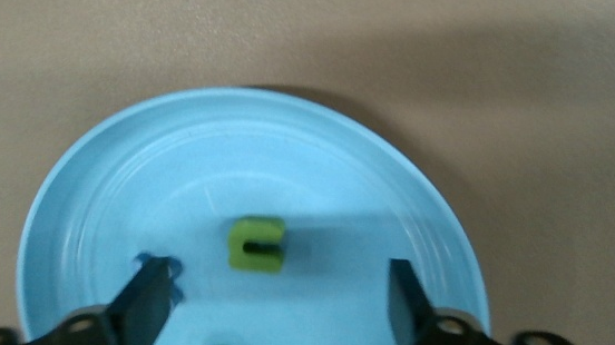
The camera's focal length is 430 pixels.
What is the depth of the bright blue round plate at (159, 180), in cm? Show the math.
Real size ≈ 18.2 cm
Opposite edges: (22, 237), (466, 237)
Size in pixels = 466 - 22 = 444 px
Depth = focal length · real size / size in pixels = 430 · 18.2 / 444 = 17.6 cm
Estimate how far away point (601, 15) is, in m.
0.16
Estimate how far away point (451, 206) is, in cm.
18.5
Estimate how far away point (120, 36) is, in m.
0.19
